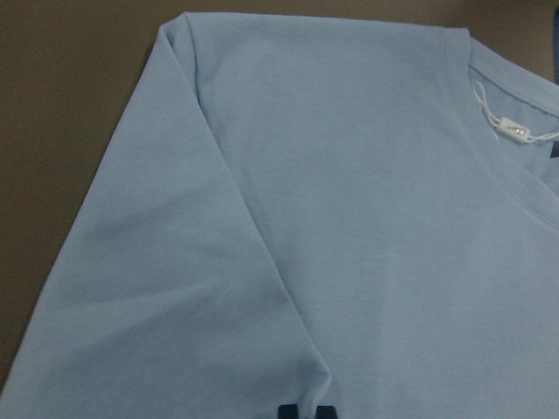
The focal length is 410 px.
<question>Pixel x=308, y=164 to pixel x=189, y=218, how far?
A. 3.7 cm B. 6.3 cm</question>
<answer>B.</answer>
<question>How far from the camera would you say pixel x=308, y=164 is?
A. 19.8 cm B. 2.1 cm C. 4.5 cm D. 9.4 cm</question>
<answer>A.</answer>
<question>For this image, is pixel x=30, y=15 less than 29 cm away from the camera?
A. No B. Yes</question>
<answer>B.</answer>
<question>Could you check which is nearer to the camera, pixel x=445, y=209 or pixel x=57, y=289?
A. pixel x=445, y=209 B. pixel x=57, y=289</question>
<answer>B.</answer>
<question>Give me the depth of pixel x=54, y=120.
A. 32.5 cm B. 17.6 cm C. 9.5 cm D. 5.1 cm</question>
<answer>B.</answer>
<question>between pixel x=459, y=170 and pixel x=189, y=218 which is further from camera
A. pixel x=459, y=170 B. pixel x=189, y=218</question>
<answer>A.</answer>
